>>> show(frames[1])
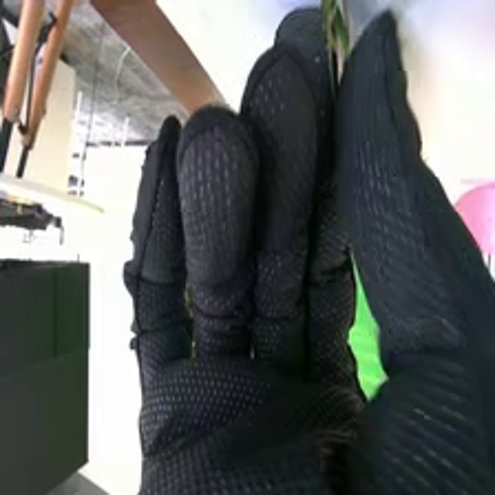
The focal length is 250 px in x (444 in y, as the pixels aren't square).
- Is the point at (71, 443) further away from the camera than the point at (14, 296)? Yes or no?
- Yes.
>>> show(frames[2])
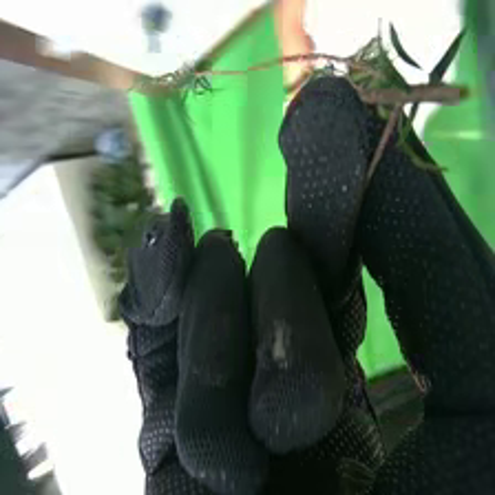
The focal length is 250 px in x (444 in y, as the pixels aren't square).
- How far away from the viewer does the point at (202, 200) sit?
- 139.4 cm.
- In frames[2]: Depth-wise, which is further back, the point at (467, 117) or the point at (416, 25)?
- The point at (467, 117).
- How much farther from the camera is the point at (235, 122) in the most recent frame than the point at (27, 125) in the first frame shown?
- 67.5 cm.
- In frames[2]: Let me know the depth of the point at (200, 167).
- 140.2 cm.
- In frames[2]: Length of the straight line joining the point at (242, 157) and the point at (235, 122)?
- 11.3 cm.
